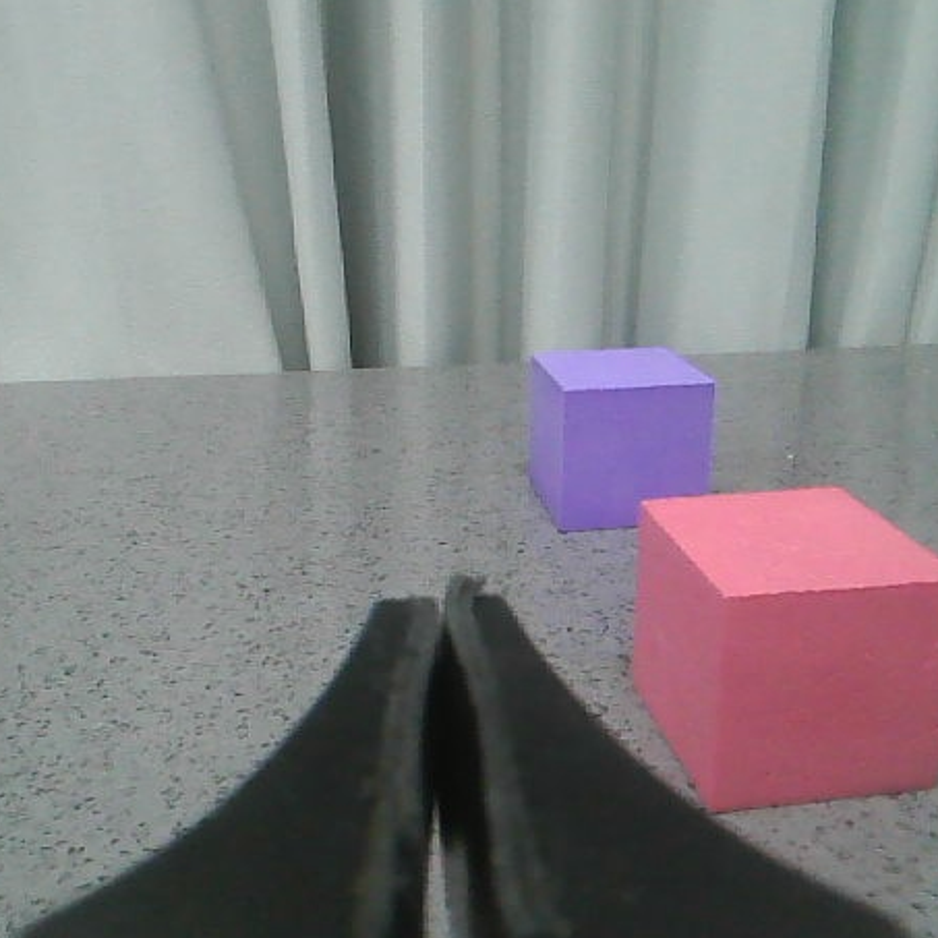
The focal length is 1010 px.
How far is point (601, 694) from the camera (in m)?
0.30
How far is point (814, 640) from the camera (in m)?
0.24
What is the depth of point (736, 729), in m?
0.24
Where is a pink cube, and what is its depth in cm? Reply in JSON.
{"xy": [796, 645], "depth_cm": 23.7}
